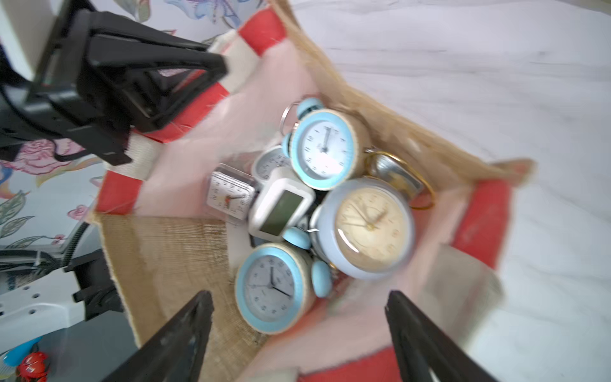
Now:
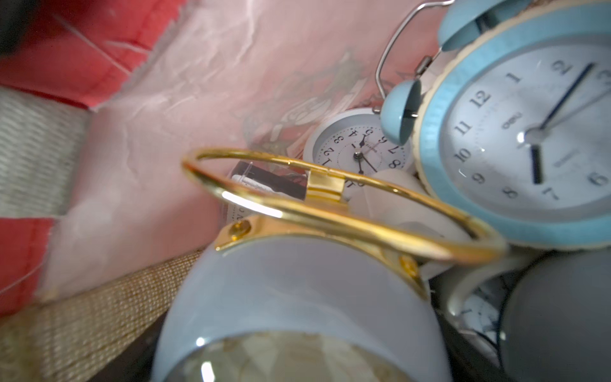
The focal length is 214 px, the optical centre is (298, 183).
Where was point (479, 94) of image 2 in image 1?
[309, 136]
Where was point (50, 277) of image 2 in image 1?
[138, 205]
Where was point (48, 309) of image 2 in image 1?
[137, 217]
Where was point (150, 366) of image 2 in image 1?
on the gripper
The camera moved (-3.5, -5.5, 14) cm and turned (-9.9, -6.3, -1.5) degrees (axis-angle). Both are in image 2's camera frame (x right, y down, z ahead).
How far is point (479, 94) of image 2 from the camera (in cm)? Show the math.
In image 1: (309, 136)
Lens distortion: small
Corrected for the turn = (309, 136) rotated by (9.9, 6.3, 1.5) degrees = (336, 95)
Shift in x = 336 - 479 = -143 px
Pixels from centre = 336 - 298 = 38 px
Depth = (focal length × move right - pixels from centre × move ahead) / shift = (214 × (-3.5) - 38 × 14) / (-143) = (-749 - 532) / (-143) = -1281 / (-143) = 9.0 cm
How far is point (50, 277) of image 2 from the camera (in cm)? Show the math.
In image 1: (138, 205)
Lens distortion: small
Corrected for the turn = (138, 205) rotated by (9.9, 6.3, 1.5) degrees = (172, 164)
Shift in x = 172 - 50 = 122 px
Pixels from centre = 172 - 298 = -126 px
Depth = (focal length × move right - pixels from centre × move ahead) / shift = (214 × (-3.5) - (-126) × 14) / 122 = (-749 - (-1764)) / 122 = 1015 / 122 = 8.3 cm
